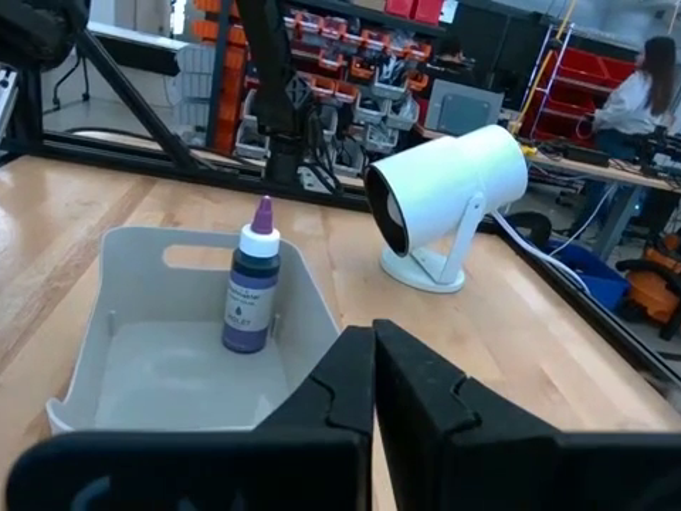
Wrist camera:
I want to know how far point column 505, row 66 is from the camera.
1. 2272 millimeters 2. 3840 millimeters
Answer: 2
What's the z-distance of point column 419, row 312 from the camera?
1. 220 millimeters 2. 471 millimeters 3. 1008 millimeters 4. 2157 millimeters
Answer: 2
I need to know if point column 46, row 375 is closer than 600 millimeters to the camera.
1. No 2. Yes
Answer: 2
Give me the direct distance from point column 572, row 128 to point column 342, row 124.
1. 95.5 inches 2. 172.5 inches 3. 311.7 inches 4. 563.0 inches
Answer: 1
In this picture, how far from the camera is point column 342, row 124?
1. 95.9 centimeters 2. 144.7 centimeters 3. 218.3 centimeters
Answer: 3
